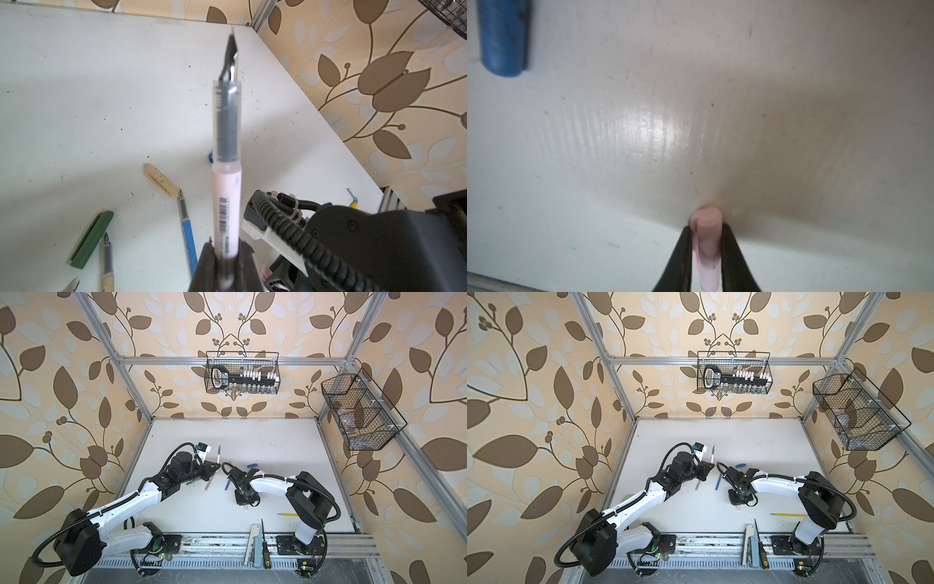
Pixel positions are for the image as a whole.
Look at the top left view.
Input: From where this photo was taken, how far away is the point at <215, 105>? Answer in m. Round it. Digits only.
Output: 0.06
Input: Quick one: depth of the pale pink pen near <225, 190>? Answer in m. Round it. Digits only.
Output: 0.07
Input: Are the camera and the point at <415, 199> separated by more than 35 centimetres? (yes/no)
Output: yes
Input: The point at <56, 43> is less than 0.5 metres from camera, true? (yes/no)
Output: yes
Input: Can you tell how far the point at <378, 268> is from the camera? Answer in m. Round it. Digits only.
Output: 0.10
